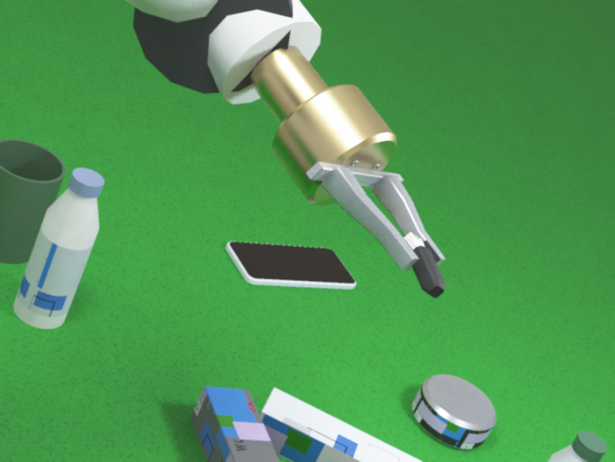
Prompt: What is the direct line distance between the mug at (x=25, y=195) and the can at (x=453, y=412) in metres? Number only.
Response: 0.48

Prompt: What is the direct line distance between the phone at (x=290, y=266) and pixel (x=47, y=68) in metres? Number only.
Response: 0.45

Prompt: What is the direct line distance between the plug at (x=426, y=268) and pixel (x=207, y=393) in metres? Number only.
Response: 0.42

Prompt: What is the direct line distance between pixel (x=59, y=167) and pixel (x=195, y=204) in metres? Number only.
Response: 0.27

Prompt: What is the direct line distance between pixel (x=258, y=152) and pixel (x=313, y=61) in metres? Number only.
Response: 0.40

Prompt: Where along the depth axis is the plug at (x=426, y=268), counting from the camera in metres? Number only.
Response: 0.83

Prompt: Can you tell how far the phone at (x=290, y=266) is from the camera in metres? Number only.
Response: 1.51

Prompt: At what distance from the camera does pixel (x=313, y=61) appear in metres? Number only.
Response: 2.09

